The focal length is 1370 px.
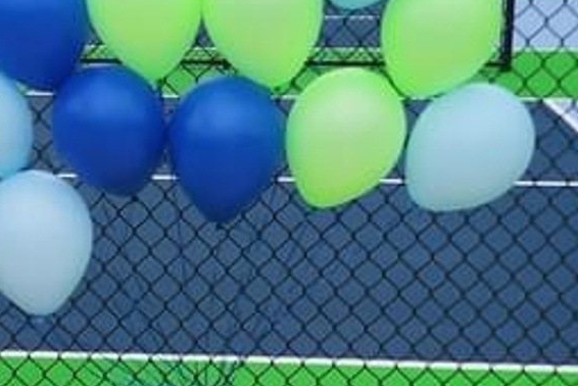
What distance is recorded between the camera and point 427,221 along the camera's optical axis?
7.73m

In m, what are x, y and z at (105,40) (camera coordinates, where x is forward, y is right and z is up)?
(3.11, -0.42, 0.35)

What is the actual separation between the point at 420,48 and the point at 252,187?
492 mm

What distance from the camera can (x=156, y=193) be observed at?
8.48 m

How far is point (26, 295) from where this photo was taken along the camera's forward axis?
321 cm

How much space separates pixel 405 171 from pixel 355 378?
2.10 metres

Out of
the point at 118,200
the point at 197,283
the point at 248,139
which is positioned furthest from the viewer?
the point at 118,200

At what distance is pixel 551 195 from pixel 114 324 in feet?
11.2

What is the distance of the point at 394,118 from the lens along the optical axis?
313 cm

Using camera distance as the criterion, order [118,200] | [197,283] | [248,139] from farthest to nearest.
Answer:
[118,200] > [197,283] > [248,139]

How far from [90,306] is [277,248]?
1373mm

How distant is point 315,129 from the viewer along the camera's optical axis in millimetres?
3080

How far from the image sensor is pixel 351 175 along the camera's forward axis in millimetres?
3136

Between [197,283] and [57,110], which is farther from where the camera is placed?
[197,283]

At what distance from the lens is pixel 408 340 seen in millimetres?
5686

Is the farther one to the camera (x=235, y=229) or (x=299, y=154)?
(x=235, y=229)

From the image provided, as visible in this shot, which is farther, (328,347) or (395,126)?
(328,347)

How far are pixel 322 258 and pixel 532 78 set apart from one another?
6.09m

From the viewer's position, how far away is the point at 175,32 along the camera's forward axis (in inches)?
121

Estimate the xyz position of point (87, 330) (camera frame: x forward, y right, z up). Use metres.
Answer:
(5.75, -0.85, -0.58)

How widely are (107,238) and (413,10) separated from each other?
14.6 ft

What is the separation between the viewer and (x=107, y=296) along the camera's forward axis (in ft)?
20.5

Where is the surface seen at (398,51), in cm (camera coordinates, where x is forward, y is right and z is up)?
(311, 24, 32)
